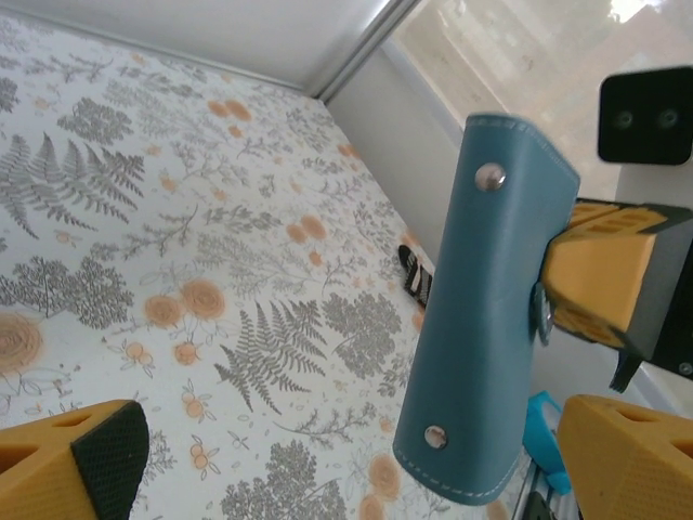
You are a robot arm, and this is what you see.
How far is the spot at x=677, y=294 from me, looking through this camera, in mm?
178 mm
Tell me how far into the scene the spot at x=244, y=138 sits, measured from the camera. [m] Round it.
0.57 m
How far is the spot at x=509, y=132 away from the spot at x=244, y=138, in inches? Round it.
20 in
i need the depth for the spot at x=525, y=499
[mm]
541 mm
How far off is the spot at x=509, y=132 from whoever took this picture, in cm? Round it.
11 cm
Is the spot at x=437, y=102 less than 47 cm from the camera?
no
